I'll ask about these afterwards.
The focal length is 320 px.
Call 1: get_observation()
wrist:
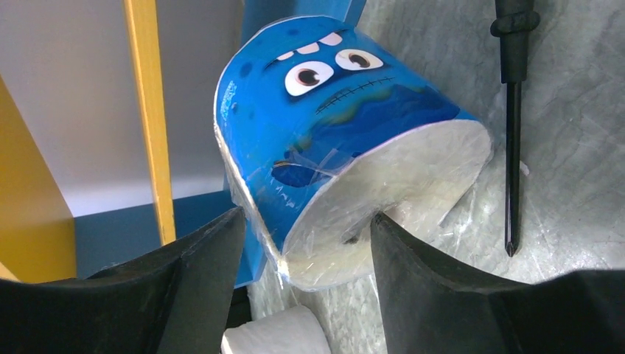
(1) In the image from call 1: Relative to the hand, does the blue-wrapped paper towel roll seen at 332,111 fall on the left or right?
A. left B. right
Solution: B
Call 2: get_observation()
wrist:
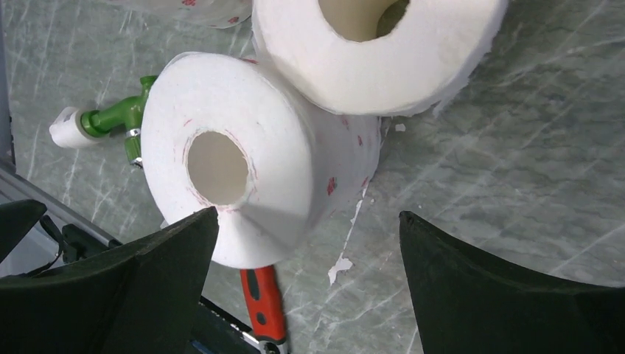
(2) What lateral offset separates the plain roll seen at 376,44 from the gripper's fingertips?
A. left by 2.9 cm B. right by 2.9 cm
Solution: B
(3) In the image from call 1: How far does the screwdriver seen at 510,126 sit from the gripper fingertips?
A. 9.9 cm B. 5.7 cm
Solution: A
